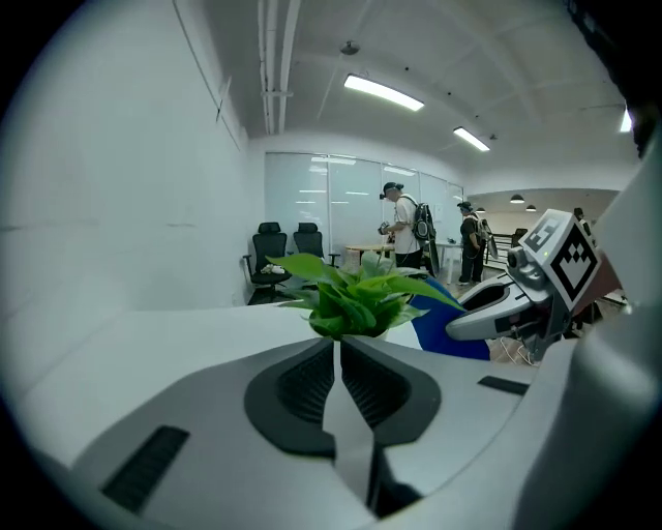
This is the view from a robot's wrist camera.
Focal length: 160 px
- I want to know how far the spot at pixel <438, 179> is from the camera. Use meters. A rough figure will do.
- Depth: 3.09 m.
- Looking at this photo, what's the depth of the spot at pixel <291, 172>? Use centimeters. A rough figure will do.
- Around 224 cm.
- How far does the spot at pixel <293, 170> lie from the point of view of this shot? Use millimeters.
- About 2246 mm from the camera.
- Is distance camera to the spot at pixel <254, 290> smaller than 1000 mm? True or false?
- false
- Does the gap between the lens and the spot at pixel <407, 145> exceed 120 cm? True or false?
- true
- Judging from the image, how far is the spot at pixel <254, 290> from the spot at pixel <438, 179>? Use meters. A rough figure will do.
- Somewhere around 4.58 m.
